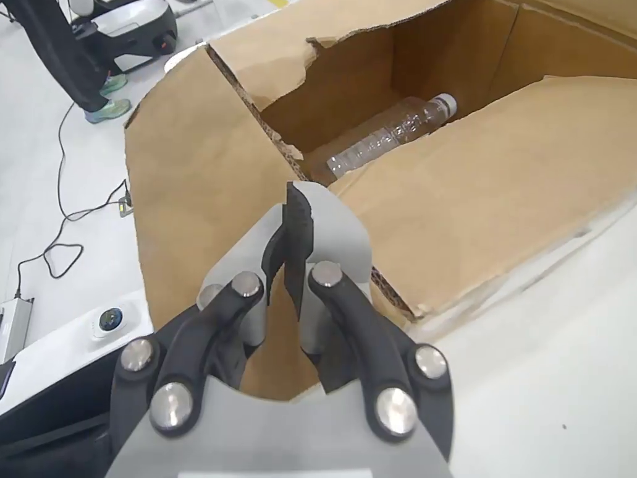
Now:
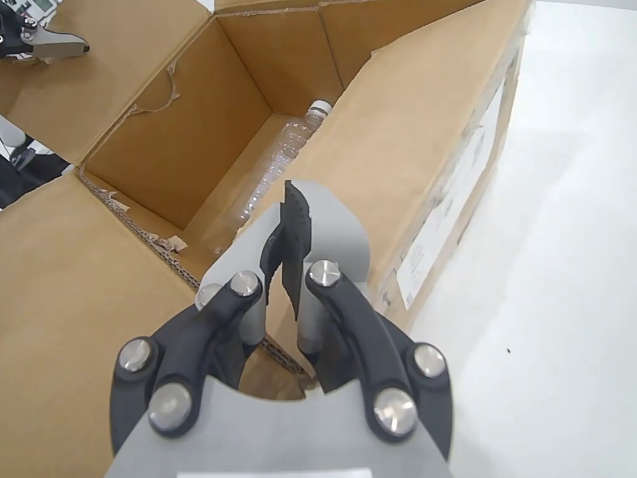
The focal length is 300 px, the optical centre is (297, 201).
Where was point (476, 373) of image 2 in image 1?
[521, 446]
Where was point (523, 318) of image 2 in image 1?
[583, 414]
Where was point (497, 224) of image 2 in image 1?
[589, 315]
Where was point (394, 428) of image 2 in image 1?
on the gripper
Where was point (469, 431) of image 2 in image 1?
out of view
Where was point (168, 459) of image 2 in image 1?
on the gripper
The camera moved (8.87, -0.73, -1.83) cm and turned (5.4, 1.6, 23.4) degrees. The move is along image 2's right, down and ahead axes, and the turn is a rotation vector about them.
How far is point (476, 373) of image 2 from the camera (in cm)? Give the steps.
Same point in image 1: (521, 446)
Lens distortion: too large to triangulate
Estimated depth ≈ 20.4 cm
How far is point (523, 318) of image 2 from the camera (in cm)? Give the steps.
Same point in image 1: (583, 414)
Lens distortion: too large to triangulate
Estimated depth ≈ 20.9 cm
